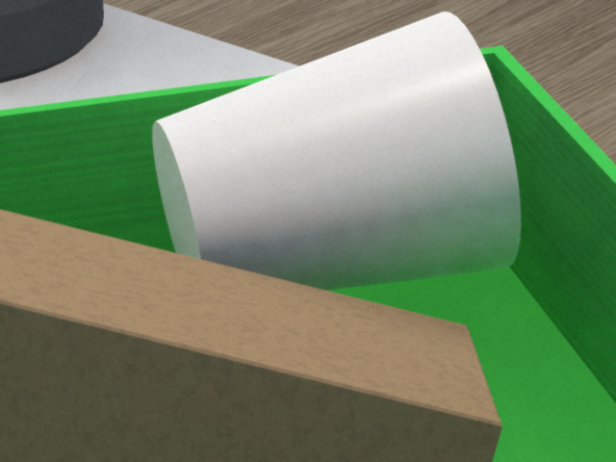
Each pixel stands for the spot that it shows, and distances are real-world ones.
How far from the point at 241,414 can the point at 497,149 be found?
0.14 meters

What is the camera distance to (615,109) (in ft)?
9.24

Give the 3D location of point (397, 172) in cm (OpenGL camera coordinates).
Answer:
(2.6, 1.7, -67.7)

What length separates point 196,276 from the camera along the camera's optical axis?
638 mm

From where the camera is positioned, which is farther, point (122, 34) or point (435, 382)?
point (122, 34)

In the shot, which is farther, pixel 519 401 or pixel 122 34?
pixel 122 34

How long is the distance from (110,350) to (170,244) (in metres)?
0.21

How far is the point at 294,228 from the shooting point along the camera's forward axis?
677 mm

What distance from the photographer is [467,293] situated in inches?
30.54

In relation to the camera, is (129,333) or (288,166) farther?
(288,166)

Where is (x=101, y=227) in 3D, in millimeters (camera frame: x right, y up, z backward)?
(-69, 1, -765)

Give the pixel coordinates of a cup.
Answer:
(350,166)

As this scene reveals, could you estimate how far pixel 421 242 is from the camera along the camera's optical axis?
0.69m

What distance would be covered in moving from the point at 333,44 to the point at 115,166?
227.9 cm

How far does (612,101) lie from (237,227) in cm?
220.5

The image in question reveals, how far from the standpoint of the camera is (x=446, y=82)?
682 mm

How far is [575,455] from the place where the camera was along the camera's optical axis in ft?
2.24

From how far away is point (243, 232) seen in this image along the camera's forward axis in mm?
676
